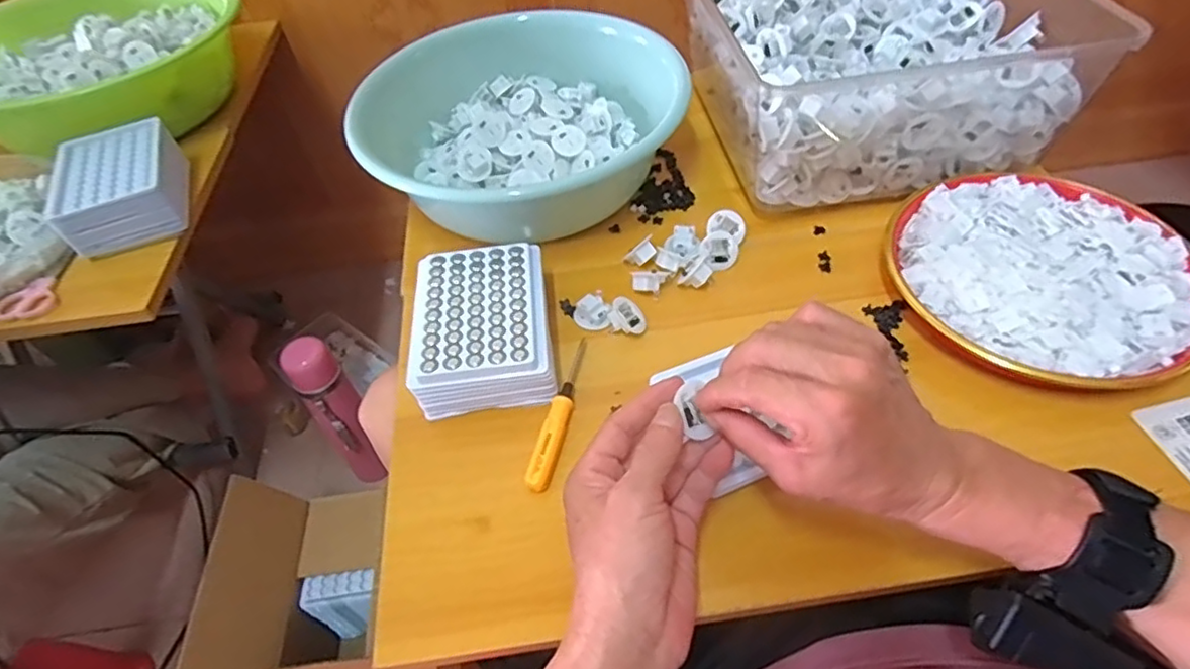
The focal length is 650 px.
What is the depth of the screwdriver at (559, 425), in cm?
47.1
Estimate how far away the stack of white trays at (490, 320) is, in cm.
49.8
